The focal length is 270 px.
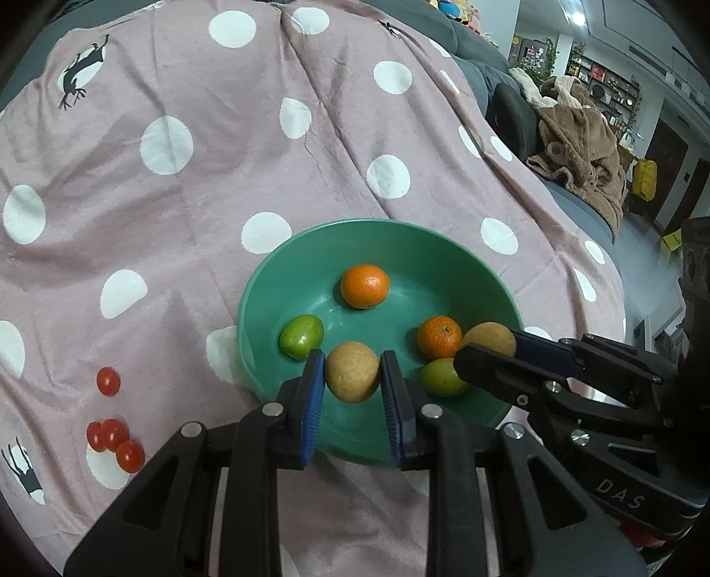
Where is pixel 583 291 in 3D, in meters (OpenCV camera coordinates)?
(0.361, 0.003, 0.319)

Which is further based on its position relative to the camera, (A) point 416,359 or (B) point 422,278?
(B) point 422,278

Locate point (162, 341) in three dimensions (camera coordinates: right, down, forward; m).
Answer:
(-0.186, 0.050, 0.212)

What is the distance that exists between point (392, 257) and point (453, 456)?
0.22 meters

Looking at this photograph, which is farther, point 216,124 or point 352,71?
point 352,71

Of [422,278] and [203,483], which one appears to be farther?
[422,278]

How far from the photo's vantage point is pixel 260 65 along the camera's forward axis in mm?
252

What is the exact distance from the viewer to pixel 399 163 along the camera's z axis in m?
0.38

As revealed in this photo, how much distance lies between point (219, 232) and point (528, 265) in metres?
0.44

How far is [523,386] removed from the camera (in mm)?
85

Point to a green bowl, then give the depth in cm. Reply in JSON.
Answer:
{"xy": [444, 249], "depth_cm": 24.3}

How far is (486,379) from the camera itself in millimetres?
100

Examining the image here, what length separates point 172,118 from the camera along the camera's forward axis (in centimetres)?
20.7

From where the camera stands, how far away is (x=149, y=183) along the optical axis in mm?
224

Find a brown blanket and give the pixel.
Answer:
(581, 142)

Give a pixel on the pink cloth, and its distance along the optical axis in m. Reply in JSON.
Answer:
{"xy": [200, 169], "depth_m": 0.269}

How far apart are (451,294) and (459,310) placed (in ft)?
0.06

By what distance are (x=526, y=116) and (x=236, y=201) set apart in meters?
1.02

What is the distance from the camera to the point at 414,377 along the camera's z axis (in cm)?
22.6

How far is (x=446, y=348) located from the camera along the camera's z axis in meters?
0.22

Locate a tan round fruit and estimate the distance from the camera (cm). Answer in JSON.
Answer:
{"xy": [353, 372], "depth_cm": 10.6}
